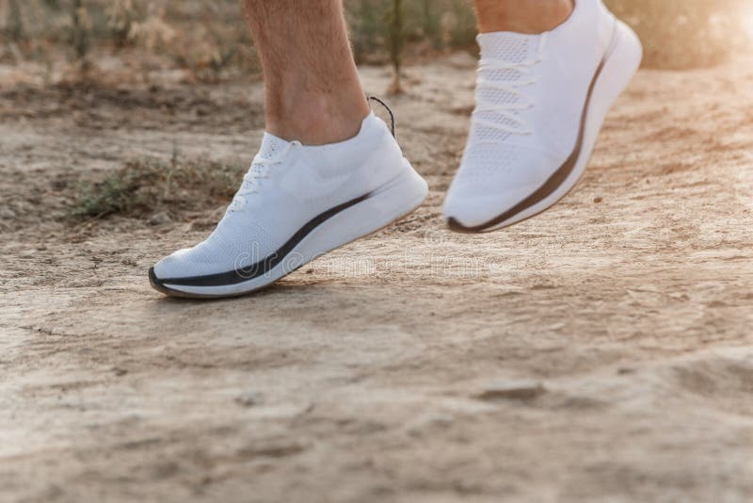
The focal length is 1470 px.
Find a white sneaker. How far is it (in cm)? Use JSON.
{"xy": [296, 212], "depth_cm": 146.9}
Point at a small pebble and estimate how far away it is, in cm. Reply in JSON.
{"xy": [512, 391], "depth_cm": 114.6}
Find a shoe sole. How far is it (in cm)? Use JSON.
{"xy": [311, 240], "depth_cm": 147.5}
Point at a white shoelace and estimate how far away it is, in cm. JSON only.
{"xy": [507, 88], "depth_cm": 140.2}
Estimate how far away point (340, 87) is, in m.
1.45
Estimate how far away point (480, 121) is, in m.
1.41
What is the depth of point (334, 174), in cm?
146.1
